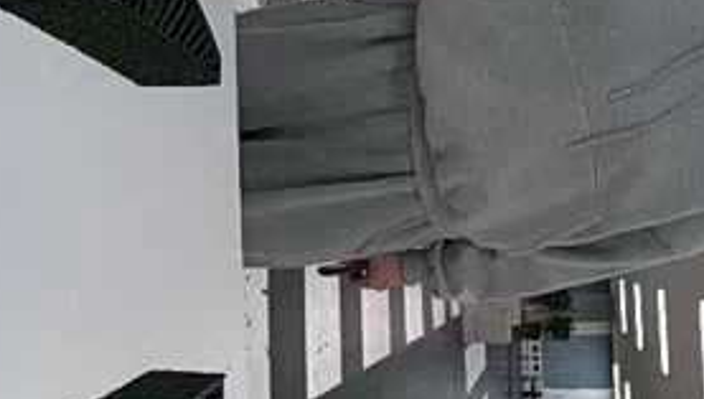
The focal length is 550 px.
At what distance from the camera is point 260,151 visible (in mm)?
770

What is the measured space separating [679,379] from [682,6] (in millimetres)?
7529

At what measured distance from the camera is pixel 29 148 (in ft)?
1.279

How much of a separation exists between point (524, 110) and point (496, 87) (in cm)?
4.3

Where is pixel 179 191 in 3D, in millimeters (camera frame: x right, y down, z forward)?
(-154, -6, 526)

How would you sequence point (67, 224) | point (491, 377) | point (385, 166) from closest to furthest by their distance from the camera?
point (67, 224)
point (385, 166)
point (491, 377)

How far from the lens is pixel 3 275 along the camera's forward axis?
36.5 cm

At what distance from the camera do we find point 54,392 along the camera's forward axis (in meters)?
0.389

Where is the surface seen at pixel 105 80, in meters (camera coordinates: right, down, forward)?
(-0.187, -0.091, 0.456)

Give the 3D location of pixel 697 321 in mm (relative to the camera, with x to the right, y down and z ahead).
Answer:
(3878, 1367, 5675)

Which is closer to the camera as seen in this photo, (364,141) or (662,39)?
(662,39)

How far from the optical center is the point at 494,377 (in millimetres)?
9195

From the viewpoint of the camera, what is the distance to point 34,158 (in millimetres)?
393

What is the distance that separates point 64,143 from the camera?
1.361ft

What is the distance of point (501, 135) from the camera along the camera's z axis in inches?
25.38

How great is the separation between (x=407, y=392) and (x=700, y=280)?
3.786m

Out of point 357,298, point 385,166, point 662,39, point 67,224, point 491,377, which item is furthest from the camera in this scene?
point 491,377

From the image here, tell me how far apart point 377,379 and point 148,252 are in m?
3.051

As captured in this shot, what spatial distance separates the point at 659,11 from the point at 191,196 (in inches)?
20.96

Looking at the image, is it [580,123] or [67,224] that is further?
[580,123]

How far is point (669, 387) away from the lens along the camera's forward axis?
6995 millimetres

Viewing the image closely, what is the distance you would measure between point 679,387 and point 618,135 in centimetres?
754.5

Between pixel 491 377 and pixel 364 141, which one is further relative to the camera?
pixel 491 377
